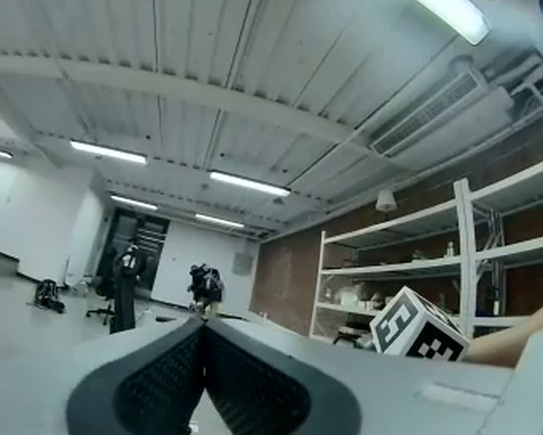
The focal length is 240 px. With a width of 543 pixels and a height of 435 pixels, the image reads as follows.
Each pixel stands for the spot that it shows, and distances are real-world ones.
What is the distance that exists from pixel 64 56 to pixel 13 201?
3.59 m

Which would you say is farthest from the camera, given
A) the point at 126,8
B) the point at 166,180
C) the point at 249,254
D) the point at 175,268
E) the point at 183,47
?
the point at 249,254

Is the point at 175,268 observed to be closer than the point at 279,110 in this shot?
No

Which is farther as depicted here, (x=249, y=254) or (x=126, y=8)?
(x=249, y=254)

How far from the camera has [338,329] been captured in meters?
3.44

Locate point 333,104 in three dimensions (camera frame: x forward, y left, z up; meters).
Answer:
(2.329, -0.665, 1.112)

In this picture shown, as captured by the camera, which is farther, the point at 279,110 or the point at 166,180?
the point at 166,180

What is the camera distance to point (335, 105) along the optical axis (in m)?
2.35

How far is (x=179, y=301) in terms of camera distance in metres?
5.20

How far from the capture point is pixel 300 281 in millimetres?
4922

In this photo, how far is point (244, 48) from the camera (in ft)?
5.68

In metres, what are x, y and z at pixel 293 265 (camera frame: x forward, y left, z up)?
(5.327, -0.500, -1.034)

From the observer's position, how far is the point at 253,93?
224.1cm

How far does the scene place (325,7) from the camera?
4.499ft

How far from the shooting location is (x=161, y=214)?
5269mm

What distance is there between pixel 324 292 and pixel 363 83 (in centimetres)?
257.2

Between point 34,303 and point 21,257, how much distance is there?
5.745ft

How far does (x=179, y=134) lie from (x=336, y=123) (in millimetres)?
2007

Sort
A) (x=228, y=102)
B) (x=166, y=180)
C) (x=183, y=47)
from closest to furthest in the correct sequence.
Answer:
(x=183, y=47), (x=228, y=102), (x=166, y=180)

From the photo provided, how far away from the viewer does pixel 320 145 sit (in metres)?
3.04

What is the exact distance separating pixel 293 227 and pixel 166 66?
442.6 centimetres

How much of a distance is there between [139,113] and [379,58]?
2682 mm

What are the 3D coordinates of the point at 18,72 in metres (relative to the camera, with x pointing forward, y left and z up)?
(1.369, 2.636, 1.611)
